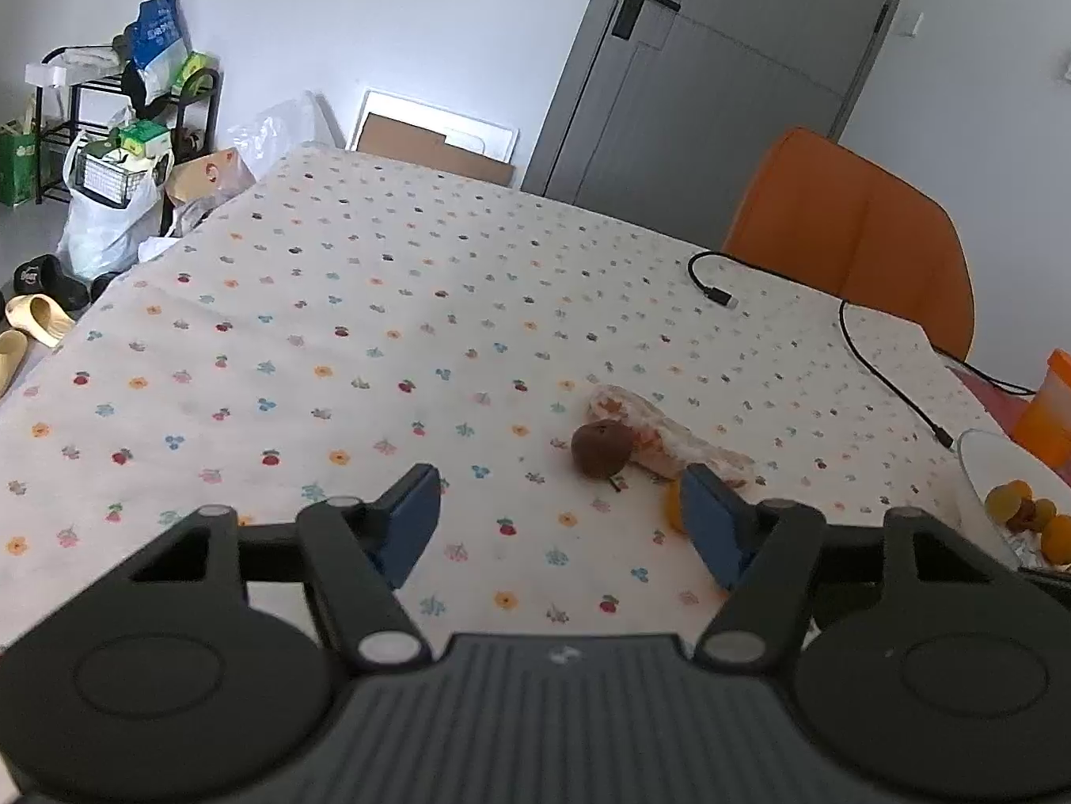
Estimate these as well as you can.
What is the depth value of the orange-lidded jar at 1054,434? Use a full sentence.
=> From where the picture was taken, the orange-lidded jar at 1054,434 is about 44.9 cm away.
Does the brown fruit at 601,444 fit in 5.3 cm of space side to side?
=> Yes
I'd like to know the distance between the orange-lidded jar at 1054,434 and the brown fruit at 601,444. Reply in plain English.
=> Straight-line distance, the orange-lidded jar at 1054,434 to the brown fruit at 601,444: 53.8 cm.
